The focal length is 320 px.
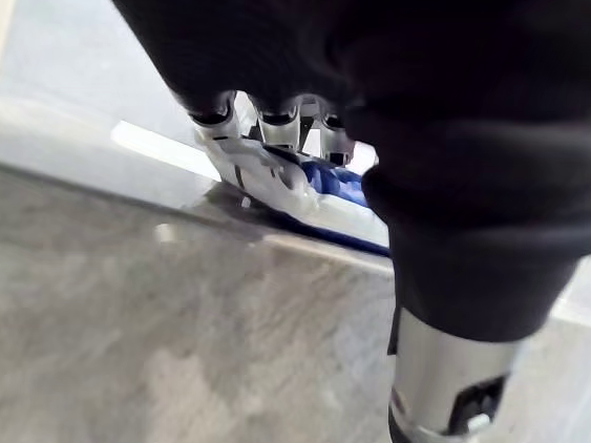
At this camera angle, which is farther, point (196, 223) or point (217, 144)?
point (217, 144)

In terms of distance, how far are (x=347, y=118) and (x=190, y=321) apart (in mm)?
53

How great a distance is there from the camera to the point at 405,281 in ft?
0.199

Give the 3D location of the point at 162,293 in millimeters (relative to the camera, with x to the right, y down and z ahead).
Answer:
(-37, 20, 92)

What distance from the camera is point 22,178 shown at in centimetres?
8.5

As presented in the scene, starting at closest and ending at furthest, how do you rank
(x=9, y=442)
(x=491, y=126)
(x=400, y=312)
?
(x=491, y=126)
(x=400, y=312)
(x=9, y=442)

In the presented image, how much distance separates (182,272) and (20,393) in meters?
0.050

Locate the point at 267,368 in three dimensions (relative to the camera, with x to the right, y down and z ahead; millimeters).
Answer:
(-7, 37, 79)

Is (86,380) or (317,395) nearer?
(86,380)

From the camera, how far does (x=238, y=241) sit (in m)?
0.096

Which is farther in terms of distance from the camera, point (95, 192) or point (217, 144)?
point (217, 144)

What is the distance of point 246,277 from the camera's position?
0.317 ft

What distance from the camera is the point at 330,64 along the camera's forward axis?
0.171 ft

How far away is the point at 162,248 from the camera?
9.0cm

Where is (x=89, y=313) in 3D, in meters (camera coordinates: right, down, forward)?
(-0.041, 0.019, 0.067)

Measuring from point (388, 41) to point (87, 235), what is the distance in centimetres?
8.2

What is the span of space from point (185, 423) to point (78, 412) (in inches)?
0.86

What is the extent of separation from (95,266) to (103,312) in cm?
2.4

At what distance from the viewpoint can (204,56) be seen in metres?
0.065

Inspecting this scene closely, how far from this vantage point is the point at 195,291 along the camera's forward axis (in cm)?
9.5

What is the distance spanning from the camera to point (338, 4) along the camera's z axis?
41 millimetres

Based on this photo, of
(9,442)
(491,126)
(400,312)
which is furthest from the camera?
(9,442)

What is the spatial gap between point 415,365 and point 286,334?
1.46 inches
